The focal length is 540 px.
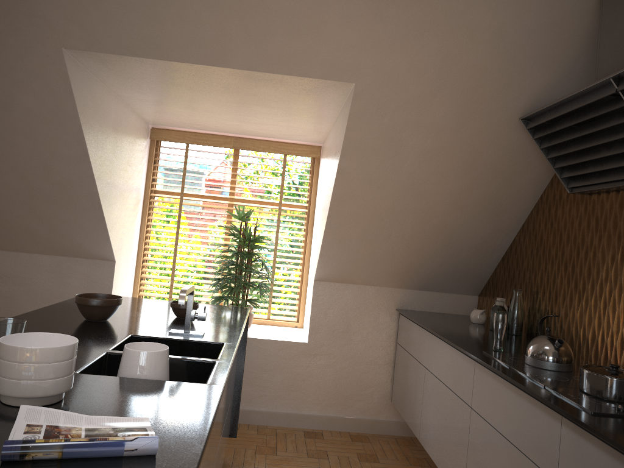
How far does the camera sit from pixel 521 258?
3456 millimetres

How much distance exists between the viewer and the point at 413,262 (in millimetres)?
3822

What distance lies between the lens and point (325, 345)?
4006 mm

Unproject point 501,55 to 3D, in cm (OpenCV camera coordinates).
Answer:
(91, -75, 259)

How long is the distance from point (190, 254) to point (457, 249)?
2249 mm

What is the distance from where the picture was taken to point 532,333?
3.21m

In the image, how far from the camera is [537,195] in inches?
129

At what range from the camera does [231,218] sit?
4659 mm

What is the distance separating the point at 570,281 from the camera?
286 cm

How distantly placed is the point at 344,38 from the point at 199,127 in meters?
2.12

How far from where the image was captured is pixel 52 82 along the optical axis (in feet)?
9.16

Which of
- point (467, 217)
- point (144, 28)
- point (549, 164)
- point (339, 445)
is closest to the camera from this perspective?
point (144, 28)

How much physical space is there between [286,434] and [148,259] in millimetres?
1797

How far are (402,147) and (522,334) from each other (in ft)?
4.60

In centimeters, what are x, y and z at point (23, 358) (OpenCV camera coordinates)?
(-68, 35, 128)

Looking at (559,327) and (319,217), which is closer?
(559,327)

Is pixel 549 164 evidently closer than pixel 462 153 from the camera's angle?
Yes

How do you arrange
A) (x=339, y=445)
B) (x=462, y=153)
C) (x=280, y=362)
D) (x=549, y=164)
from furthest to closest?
(x=280, y=362) > (x=339, y=445) > (x=462, y=153) > (x=549, y=164)

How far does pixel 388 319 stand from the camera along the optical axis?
405cm

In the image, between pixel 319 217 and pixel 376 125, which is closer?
pixel 376 125

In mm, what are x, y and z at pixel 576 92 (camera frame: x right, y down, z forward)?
(1134, -506, 2313)

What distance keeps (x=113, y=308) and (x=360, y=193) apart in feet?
5.18

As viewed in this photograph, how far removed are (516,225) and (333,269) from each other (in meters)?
1.28
